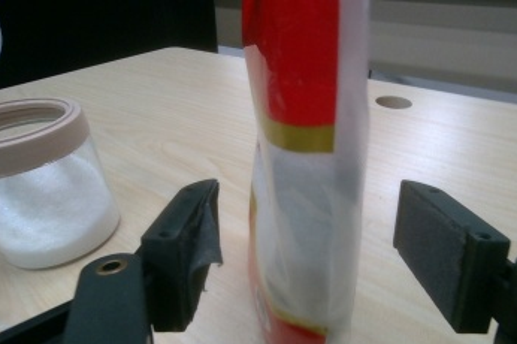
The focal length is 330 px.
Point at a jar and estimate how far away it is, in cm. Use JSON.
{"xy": [39, 205], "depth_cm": 19.4}
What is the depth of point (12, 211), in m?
0.192
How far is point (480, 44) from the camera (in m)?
1.079
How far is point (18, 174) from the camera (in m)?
0.178
